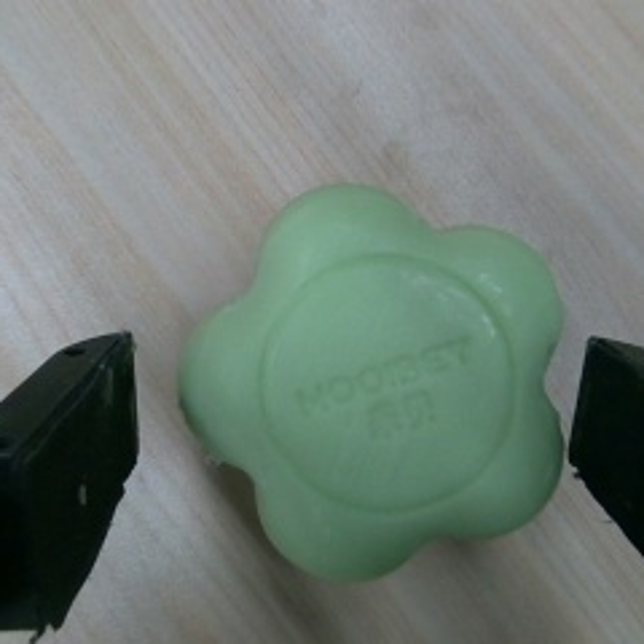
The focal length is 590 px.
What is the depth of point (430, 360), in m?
0.088
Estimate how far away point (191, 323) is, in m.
0.123
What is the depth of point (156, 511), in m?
0.123
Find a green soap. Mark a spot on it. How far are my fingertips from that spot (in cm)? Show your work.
Where the fingertips would meet: pixel (343, 355), depth ≈ 11.2 cm
Green soap: pixel (363, 395), depth ≈ 8.8 cm
Forward = object depth - fingertip depth = 8.8 - 11.2 = -2.4 cm
Right of the fingertips ≈ 0.1 cm
Down from the fingertips ≈ 0.5 cm
Straight-line distance = √(forward² + right² + down²) = √((-2.4)² + 0.1² + 0.5²) = 2.5 cm
